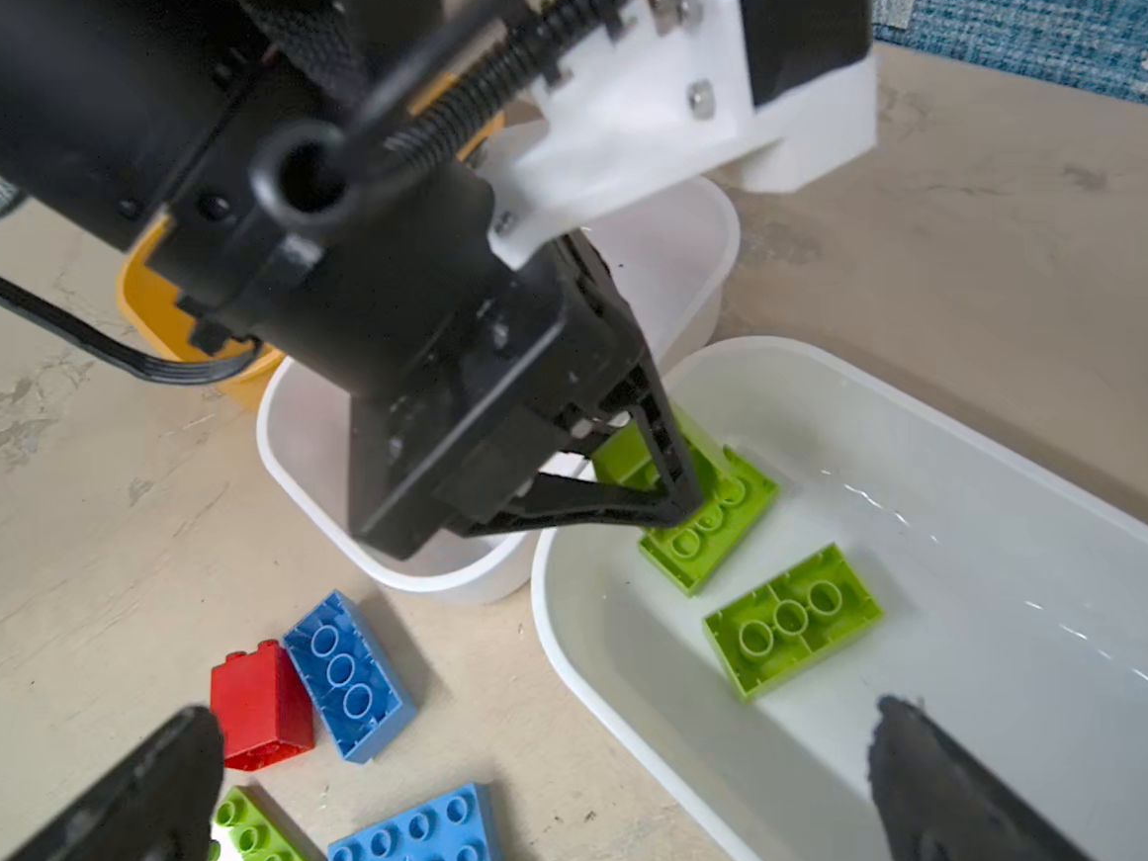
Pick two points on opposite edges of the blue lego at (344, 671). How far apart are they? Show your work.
Physical size ≈ 6.9 cm
Endpoints: (309, 613), (387, 743)
Size in pixels = sqrt((387 - 309)^2 + (743 - 613)^2) = 152 px
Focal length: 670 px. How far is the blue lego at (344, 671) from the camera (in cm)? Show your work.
Depth = focal length * physical size / size in pixels = 670 * 6.9 / 152 = 30.4 cm
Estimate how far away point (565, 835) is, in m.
0.269
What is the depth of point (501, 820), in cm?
27.6
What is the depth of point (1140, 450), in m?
0.297
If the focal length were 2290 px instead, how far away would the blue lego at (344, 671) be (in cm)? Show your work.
Depth = focal length * physical size / size in pixels = 2290 * 6.9 / 152 = 104.0 cm
